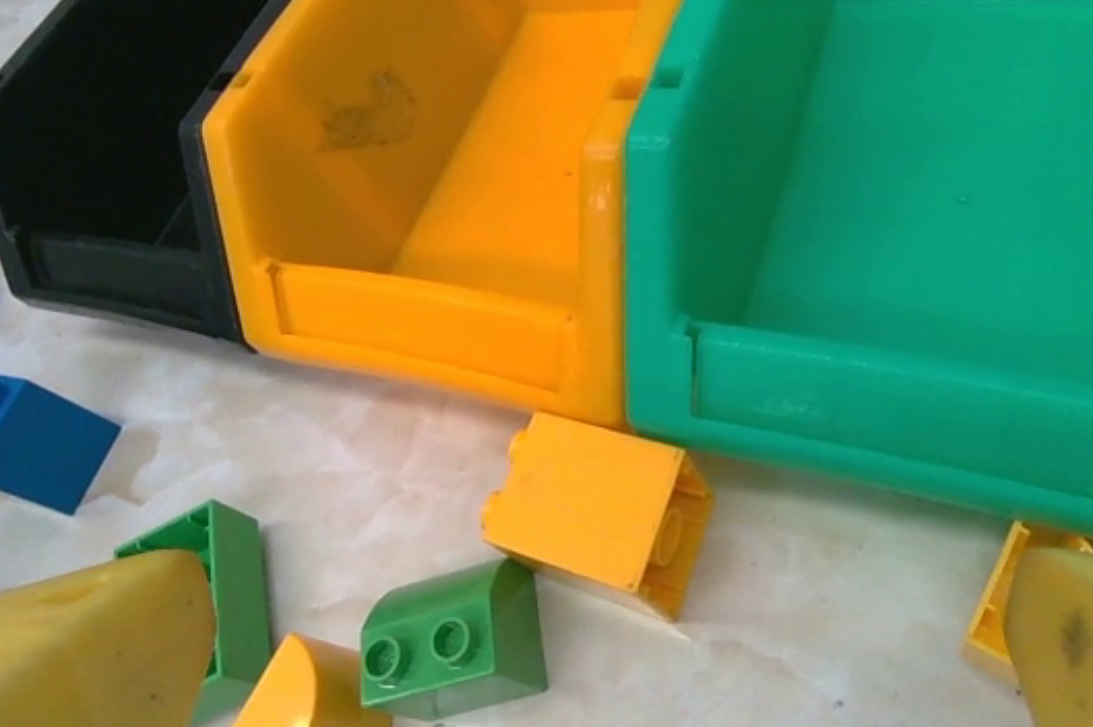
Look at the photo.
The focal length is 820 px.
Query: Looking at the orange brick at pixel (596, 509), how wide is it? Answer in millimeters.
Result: 32 millimeters.
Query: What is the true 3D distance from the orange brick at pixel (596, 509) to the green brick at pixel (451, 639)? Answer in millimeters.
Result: 41 millimeters.
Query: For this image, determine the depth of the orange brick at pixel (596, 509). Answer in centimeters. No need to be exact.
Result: 17 centimeters.
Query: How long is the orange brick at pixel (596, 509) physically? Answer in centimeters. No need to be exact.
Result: 5 centimeters.
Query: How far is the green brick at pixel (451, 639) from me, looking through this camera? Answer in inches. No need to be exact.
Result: 7 inches.
